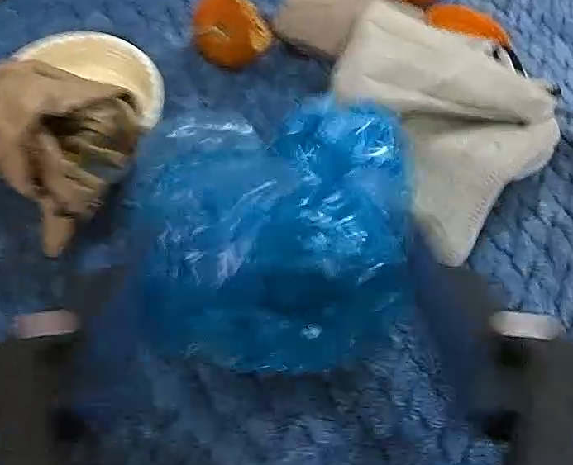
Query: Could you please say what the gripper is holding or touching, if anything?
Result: A crumpled blue plastic bag, it appears.
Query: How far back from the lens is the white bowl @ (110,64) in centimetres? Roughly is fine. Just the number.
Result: 16
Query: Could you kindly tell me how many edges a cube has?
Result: A cube has twelve edges.
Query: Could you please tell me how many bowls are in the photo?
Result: There is one bowl in the photo.
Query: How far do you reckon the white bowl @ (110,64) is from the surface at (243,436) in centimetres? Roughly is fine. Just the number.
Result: 13
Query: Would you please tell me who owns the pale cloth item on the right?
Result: I'm sorry, but I can't tell from the photo who owns it.
